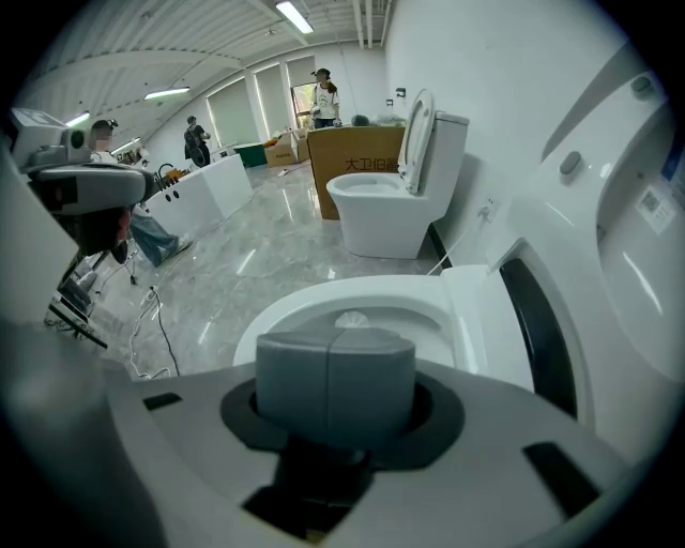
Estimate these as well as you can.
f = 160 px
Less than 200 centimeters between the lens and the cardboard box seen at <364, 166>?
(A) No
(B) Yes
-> (B) Yes
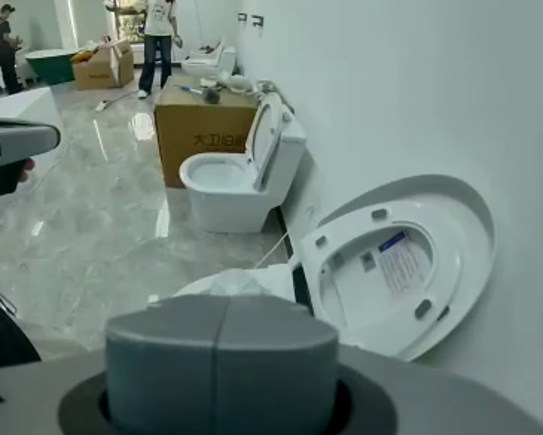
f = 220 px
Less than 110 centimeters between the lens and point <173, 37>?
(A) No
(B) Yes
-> (A) No
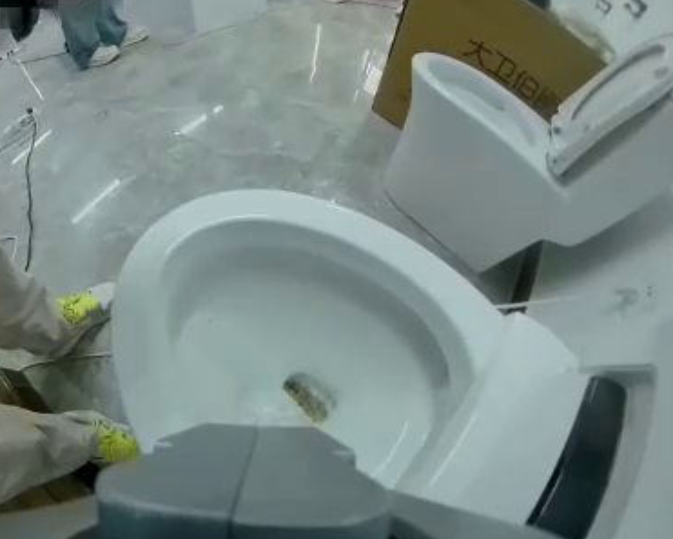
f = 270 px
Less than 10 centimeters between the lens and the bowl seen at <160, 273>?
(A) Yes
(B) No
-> (B) No
